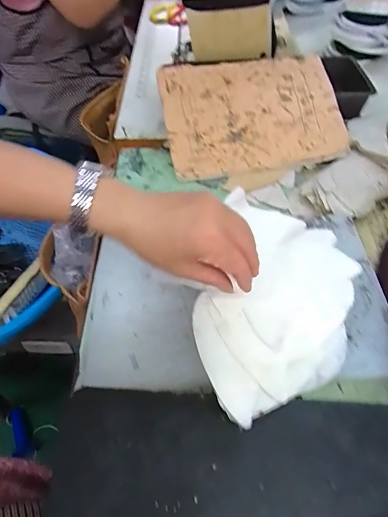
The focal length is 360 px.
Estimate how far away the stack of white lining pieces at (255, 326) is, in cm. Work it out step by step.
Opposite edges: (333, 234), (219, 404)
Real span ≈ 19.6 cm
Span in pixels = √((333 − 219)² + (404 − 234)²) = 205 px
Depth = focal length × real span ÷ span in pixels = 360 × 19.6 ÷ 205 = 34.4 cm
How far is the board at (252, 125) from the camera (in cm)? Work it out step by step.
Opposite edges: (165, 126), (337, 102)
Real span ≈ 25.6 cm
Span in pixels = √((337 − 165)² + (126 − 102)²) = 174 px
Depth = focal length × real span ÷ span in pixels = 360 × 25.6 ÷ 174 = 53.0 cm
